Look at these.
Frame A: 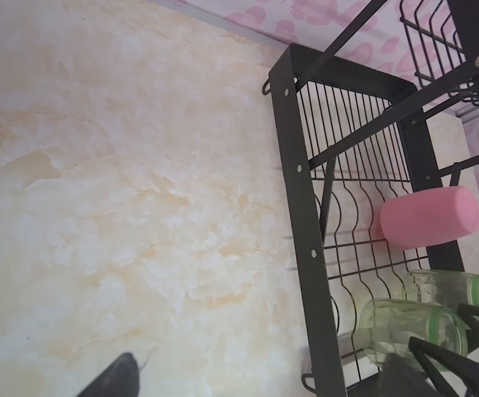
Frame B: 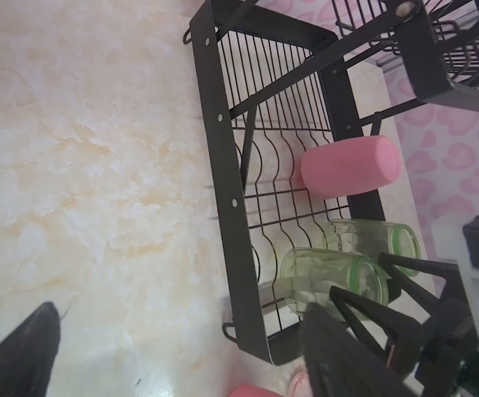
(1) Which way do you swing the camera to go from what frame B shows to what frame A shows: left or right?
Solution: left
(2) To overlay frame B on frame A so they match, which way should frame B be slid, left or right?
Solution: right
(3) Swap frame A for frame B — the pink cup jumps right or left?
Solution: left
